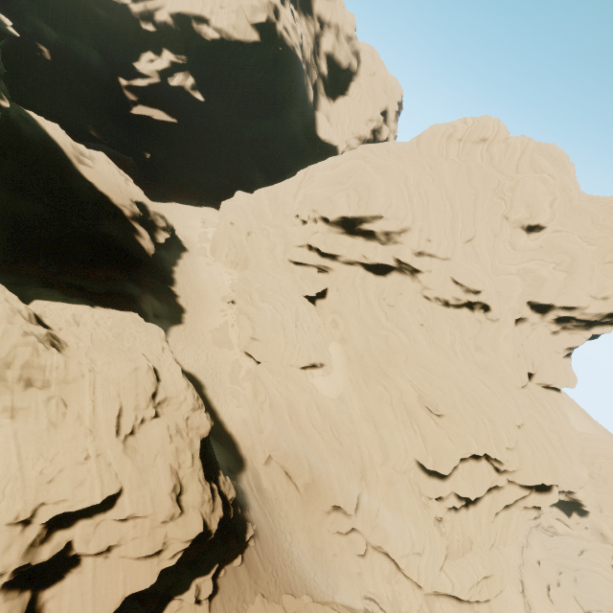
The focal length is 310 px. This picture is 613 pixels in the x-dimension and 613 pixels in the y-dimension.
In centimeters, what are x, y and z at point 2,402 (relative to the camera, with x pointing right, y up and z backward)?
(-1174, -372, -1184)

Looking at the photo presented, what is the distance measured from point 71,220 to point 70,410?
19820mm

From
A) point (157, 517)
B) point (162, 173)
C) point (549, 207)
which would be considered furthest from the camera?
point (162, 173)

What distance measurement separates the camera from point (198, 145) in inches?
2356

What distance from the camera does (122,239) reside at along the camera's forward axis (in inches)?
1110

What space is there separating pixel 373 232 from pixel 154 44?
48.0 m

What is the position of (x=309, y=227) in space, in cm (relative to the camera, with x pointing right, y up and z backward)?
(42, 985, -3822)

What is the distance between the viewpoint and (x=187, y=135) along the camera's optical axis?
58969mm

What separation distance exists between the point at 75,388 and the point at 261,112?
6593cm

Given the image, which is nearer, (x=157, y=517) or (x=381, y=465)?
(x=157, y=517)

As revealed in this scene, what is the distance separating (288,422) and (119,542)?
15.2m

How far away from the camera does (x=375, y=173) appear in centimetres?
3503

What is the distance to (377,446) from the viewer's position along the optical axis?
92.0 ft

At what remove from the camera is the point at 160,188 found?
2368 inches

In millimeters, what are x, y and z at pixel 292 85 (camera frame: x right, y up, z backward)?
(-2917, 46370, -64375)

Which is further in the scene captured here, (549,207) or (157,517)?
(549,207)

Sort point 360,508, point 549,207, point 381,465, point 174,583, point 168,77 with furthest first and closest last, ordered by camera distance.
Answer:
point 168,77 → point 549,207 → point 381,465 → point 360,508 → point 174,583

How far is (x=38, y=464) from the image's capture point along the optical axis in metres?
11.6

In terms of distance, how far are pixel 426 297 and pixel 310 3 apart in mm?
83953

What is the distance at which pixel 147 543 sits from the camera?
13391 mm

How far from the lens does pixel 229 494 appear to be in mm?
19656

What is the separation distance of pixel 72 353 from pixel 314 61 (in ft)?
305
